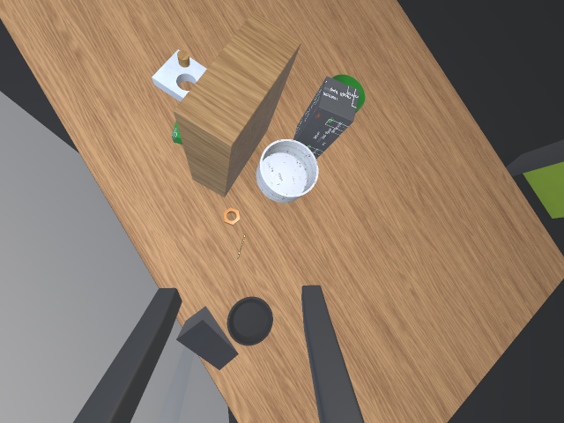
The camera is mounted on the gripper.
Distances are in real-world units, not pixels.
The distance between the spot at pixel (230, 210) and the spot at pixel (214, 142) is 22.9 centimetres.
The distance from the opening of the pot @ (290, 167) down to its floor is 5.8 centimetres.
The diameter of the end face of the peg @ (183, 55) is 2.4 centimetres.
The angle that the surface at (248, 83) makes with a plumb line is 90°.
